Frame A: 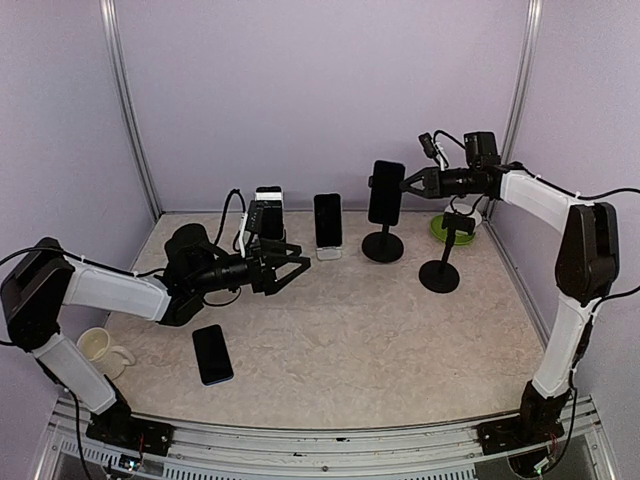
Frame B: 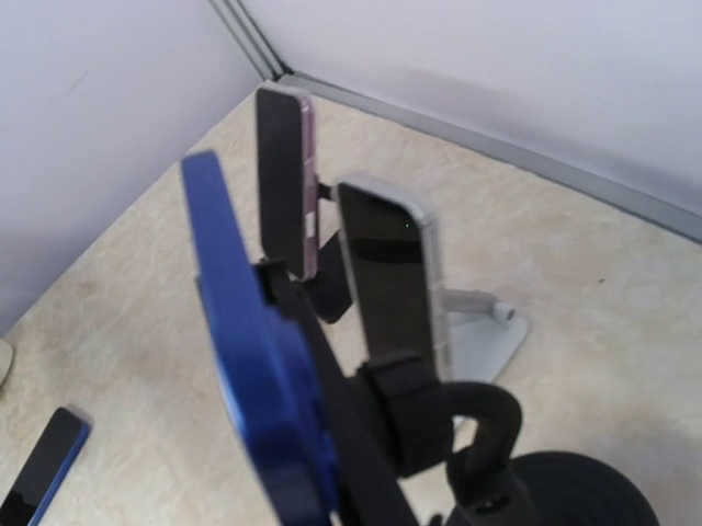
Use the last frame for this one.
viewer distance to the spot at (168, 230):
27.6 in.
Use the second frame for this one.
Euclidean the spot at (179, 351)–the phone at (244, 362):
20.4 in.
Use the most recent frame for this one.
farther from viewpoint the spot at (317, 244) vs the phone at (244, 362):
The spot at (317, 244).
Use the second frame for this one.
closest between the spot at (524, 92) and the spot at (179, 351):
The spot at (524, 92).
